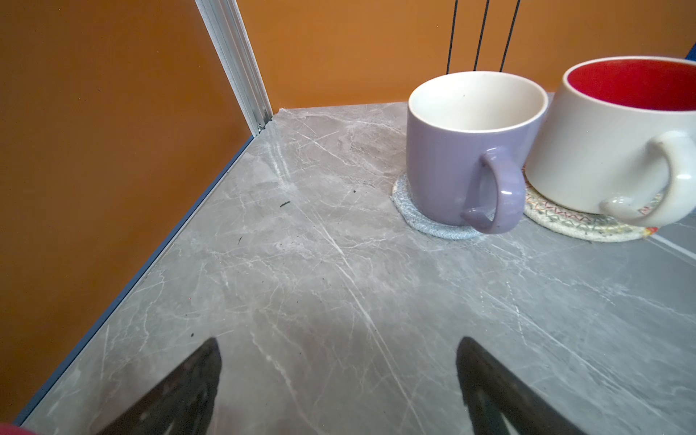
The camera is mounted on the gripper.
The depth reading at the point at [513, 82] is 177 mm.
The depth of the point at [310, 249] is 224 mm.
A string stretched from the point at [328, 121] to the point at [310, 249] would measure 235 mm.
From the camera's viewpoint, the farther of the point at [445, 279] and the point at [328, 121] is the point at [328, 121].
